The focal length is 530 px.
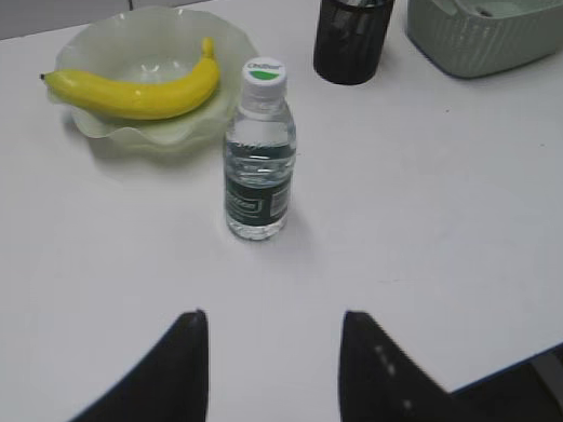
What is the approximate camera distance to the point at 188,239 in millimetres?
477

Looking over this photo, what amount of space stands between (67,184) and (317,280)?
0.257 metres

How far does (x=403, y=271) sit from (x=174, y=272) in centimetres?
20.0

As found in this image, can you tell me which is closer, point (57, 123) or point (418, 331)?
point (418, 331)

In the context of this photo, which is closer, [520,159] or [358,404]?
[358,404]

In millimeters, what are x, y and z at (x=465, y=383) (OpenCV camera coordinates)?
(140, 132, 415)

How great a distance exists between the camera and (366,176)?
21.13 inches

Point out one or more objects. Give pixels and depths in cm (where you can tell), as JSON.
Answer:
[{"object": "banana", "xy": [137, 89], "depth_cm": 53.4}, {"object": "water bottle", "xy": [259, 151]}, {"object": "pen holder", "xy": [353, 32], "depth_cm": 57.0}, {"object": "plate", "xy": [132, 49], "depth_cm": 60.0}]

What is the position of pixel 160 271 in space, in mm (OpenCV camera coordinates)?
(-104, 52, 455)

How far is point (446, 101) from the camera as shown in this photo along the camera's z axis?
612mm

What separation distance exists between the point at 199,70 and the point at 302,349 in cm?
31.6

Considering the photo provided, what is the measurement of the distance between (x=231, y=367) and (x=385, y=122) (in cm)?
31.9

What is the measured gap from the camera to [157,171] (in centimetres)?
52.5

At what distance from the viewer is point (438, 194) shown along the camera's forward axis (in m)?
0.528

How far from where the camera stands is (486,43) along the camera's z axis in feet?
1.923

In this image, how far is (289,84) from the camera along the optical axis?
0.616 m

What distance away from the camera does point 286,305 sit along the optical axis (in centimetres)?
44.3

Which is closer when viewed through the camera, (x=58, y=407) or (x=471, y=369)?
(x=58, y=407)
